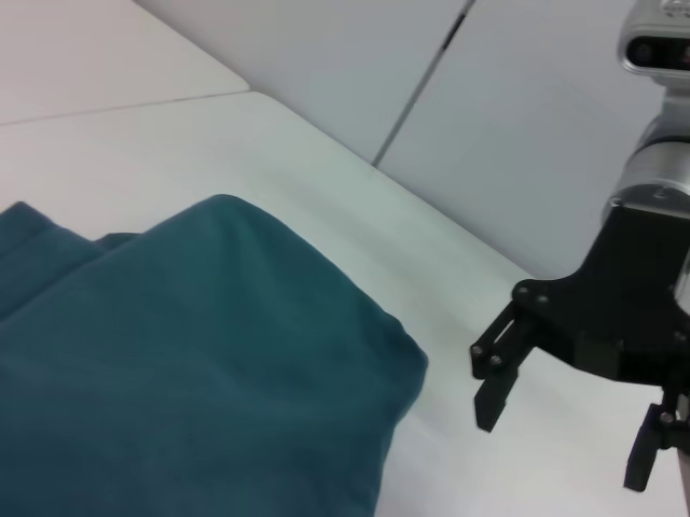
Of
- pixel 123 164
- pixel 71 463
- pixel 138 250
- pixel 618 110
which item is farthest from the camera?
pixel 618 110

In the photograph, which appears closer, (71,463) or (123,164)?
(71,463)

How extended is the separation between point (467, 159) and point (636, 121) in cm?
18.0

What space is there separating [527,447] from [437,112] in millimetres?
421

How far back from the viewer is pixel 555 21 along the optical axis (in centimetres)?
68.9

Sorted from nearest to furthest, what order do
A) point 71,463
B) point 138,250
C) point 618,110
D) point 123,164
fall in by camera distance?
1. point 71,463
2. point 138,250
3. point 123,164
4. point 618,110

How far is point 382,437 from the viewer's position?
393 mm

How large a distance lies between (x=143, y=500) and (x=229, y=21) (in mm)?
668

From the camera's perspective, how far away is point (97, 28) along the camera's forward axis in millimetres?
708

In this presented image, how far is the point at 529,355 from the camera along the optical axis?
0.601 m

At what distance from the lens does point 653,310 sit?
0.972 ft

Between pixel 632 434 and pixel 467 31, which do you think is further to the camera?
pixel 467 31

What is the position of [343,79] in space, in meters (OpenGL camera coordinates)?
(0.007, 0.221, -0.790)

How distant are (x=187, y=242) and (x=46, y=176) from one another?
0.340 feet

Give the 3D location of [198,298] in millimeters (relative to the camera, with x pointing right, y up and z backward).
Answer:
(-87, -23, -414)

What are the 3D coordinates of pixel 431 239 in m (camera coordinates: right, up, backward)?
(0.102, 0.025, -0.710)

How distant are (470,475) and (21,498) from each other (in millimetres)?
264

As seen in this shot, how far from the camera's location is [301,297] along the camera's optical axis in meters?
0.465

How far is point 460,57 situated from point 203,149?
315 mm

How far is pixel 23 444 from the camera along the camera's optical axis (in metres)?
0.282

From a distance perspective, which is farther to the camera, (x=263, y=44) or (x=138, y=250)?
(x=263, y=44)

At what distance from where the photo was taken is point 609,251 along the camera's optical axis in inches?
12.84

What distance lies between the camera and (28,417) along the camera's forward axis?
0.293m
